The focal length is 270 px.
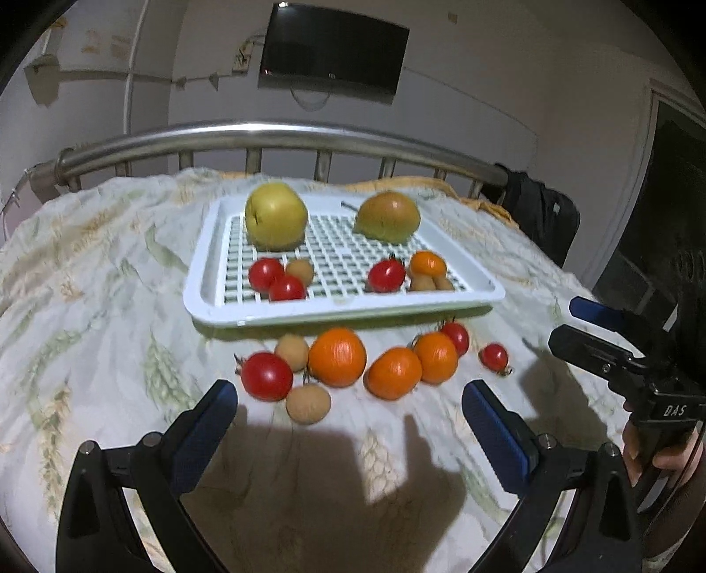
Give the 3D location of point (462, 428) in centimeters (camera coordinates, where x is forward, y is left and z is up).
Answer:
(17.0, -8.2, -9.0)

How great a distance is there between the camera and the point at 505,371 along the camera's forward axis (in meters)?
0.21

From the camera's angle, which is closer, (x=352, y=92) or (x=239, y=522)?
(x=239, y=522)

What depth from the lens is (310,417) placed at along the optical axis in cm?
14.9

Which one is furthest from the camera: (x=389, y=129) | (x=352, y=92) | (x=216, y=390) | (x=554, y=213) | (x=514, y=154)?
(x=514, y=154)

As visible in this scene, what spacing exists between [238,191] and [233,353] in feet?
0.95

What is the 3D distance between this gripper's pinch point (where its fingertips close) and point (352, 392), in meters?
0.05

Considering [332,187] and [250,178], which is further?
[332,187]

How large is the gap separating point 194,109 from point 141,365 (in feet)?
4.99

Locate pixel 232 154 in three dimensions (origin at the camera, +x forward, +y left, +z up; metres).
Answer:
(1.235, 0.643, 0.822)

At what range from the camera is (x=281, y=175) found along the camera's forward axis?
1354 mm

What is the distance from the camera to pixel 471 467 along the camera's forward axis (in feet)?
0.47

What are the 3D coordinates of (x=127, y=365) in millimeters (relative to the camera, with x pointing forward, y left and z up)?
(145, 161, -45)

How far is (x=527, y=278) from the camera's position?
376 mm

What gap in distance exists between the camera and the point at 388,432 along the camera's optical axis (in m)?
0.16

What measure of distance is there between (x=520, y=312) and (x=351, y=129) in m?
0.44

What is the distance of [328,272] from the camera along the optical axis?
27.4 centimetres

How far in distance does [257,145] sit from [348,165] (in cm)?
112.0

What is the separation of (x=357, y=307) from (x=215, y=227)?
187mm

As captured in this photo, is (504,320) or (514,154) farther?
(514,154)

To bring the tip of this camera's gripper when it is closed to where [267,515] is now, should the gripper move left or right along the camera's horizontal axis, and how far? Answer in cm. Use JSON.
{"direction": "left", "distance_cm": 4.2}

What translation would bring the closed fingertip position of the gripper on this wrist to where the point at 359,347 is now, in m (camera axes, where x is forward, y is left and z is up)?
(0.046, -0.007, 0.006)

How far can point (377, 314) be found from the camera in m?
0.20

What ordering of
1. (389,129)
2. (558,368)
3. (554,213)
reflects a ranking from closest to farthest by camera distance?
(558,368), (554,213), (389,129)

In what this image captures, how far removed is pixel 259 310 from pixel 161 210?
30.2cm

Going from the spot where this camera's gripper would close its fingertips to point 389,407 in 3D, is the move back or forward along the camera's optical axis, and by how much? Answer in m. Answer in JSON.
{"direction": "forward", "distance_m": 0.043}

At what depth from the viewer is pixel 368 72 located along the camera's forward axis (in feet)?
3.45
